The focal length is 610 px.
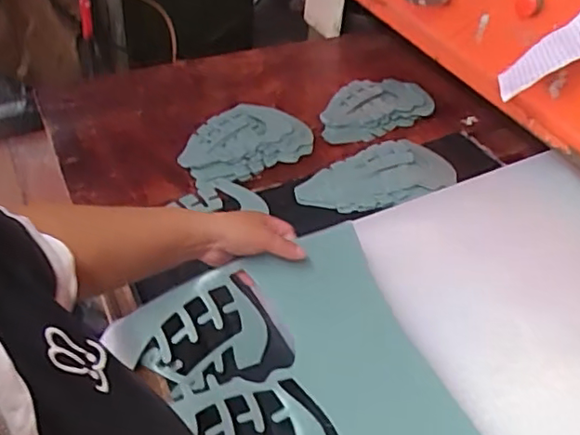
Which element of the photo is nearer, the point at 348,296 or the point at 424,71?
the point at 348,296

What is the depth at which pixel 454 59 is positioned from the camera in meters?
1.046

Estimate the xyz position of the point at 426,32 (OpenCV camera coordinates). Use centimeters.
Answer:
(23.7, -32.2, 106.0)

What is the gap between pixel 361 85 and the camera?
109.7cm

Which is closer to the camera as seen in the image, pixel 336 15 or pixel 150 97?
pixel 150 97

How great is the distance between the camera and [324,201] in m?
0.839

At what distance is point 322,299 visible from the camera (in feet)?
2.162

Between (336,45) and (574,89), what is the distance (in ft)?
1.889

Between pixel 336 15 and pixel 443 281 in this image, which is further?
pixel 336 15

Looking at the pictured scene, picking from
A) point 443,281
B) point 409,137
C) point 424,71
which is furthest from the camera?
point 424,71

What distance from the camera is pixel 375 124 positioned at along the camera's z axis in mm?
1013

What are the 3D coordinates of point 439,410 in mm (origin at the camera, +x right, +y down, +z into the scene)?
(143, 185, 585)

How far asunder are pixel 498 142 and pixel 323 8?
2.097 feet

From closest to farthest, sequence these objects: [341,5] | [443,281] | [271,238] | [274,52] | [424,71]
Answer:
[271,238] < [443,281] < [424,71] < [274,52] < [341,5]

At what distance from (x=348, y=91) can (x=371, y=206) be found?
11.85 inches

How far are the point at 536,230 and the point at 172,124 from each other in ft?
1.932

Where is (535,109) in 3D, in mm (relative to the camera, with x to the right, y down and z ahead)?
(348, -153, 864)

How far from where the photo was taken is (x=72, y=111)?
3.313 ft

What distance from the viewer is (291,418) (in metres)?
0.582

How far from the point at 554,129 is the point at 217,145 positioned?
0.492m

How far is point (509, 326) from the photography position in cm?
65.9

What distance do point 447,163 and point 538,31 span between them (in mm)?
224

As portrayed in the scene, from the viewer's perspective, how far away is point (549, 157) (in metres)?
0.858
